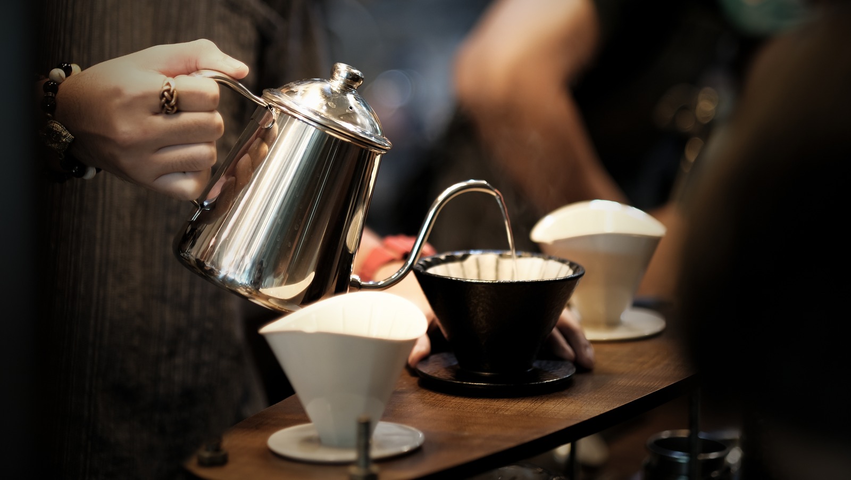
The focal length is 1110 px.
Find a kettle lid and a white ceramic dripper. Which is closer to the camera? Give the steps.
Kettle lid: at (333, 107), depth ~ 69.0 cm
White ceramic dripper: at (347, 359), depth ~ 60.7 cm
Compare the depths: 60.7 < 69.0
Answer: white ceramic dripper
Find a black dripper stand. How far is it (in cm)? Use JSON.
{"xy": [495, 322], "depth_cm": 71.5}
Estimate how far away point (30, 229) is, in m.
0.521
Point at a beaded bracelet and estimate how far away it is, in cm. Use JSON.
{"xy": [59, 130], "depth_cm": 70.9}
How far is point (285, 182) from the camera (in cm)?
68.8
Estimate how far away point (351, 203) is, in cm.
71.0
